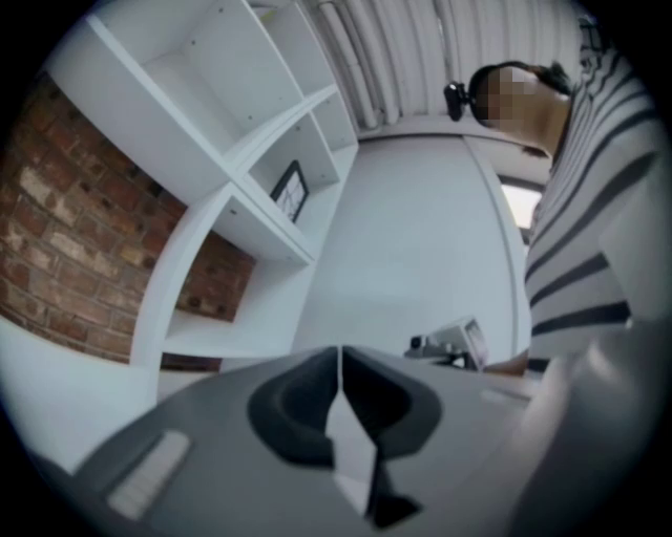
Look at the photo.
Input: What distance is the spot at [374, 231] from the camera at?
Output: 0.816 meters or so.
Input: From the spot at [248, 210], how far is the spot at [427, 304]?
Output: 0.663 meters or so.
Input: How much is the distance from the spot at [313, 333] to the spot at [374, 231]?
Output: Around 0.594 meters.
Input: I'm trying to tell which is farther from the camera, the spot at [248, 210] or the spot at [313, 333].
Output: The spot at [313, 333] is more distant.
